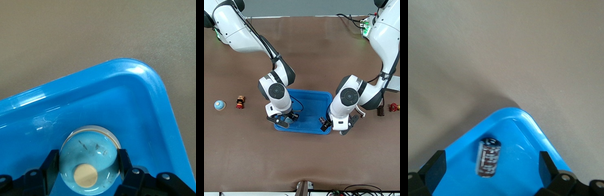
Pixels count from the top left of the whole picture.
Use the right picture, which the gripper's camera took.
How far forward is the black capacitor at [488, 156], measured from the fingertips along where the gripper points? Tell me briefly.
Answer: 3.8 cm ahead.
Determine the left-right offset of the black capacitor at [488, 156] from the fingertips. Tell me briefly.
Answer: 0.8 cm left, more or less.
